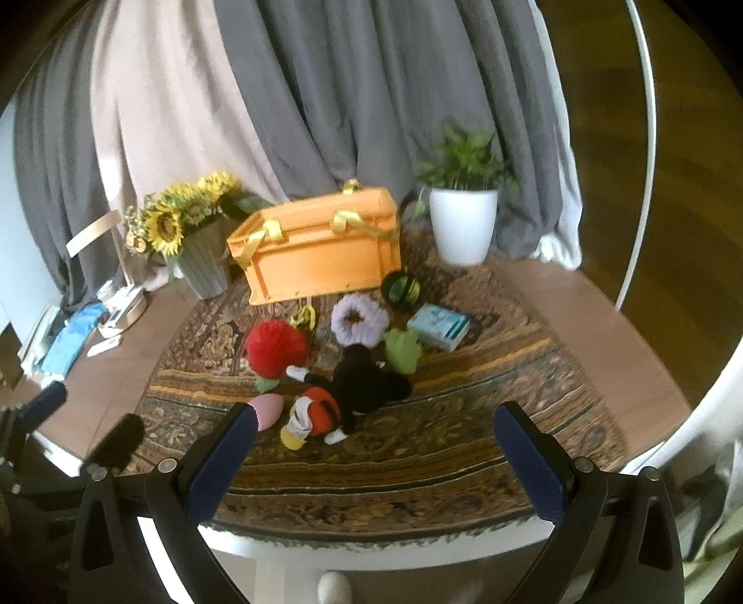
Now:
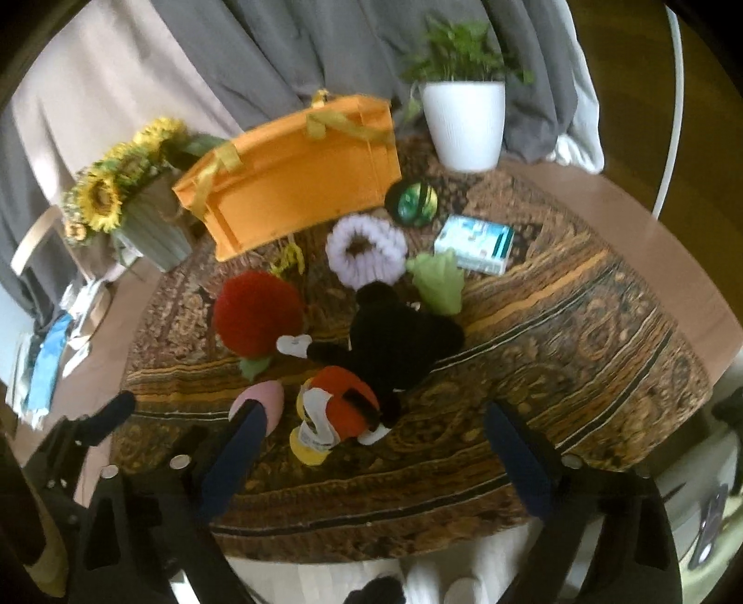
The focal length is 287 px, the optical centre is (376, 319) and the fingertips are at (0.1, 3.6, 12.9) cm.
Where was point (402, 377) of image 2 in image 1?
[361, 405]
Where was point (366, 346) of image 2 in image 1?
[341, 383]
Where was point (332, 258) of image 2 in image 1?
[333, 322]
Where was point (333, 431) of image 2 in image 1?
[309, 422]
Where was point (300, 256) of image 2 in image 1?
[313, 315]
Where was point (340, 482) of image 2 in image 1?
[307, 464]
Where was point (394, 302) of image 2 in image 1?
[367, 360]
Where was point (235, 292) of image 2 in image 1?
[263, 334]
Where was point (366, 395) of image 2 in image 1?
[335, 408]
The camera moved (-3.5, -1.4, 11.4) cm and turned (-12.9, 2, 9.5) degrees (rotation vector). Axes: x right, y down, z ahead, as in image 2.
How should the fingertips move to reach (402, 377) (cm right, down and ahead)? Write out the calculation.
Same point in image 1: (361, 405)
Lens distortion: small
With the camera's turn undone = (361, 405) rotated by (12.9, -2, -9.5) degrees = (360, 340)
Shift in x = 360 - 402 = -42 px
Pixels from centre = 360 - 376 = -16 px
Depth = (focal length * move right - pixels from centre * move ahead) / shift = (287 * (-3.5) - (-16) * 11.4) / (-42) = (-1004.5 - (-182.4)) / (-42) = -822.1 / (-42) = 19.6 cm
Right of the camera ~ 1.9 cm
Down from the camera ~ 4.1 cm
Offset = (right, down, depth) - fingertips = (1.9, 4.1, 19.6) - (0.1, 3.6, 12.9) = (1.8, 0.5, 6.7) cm
Is that point where the fingertips would close? no
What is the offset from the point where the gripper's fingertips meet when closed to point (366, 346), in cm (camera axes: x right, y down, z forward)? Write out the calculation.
Same point in image 1: (341, 383)
Lens distortion: small
With the camera's turn undone = (341, 383) rotated by (12.9, -2, -9.5) degrees = (337, 323)
Shift in x = 337 - 366 = -29 px
Pixels from centre = 337 - 376 = -39 px
Depth = (focal length * move right - pixels from centre * move ahead) / shift = (287 * (-3.5) - (-39) * 11.4) / (-29) = (-1004.5 - (-444.6)) / (-29) = -559.9 / (-29) = 19.3 cm
Right of the camera = (x - centre x) * depth / focal length = (366 - 376) * 19.3 / 287 = -0.7 cm
Down from the camera = (y - centre y) * depth / focal length = (346 - 319) * 19.3 / 287 = 1.8 cm
Offset = (right, down, depth) - fingertips = (-0.7, 1.8, 19.3) - (0.1, 3.6, 12.9) = (-0.8, -1.8, 6.4) cm
Is that point where the fingertips would close? no
